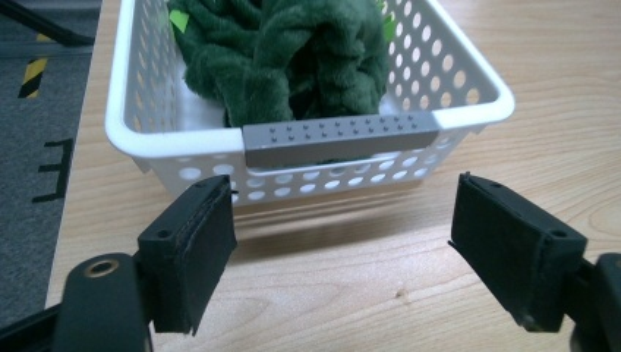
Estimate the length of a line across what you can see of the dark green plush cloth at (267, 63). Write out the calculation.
True span ≈ 12.8 cm
Opposite edges: (186, 63), (387, 63)
Apparent span = 387 − 186 = 201 px
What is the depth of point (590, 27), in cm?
35.5
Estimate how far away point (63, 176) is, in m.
0.831
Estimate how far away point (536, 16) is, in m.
0.355
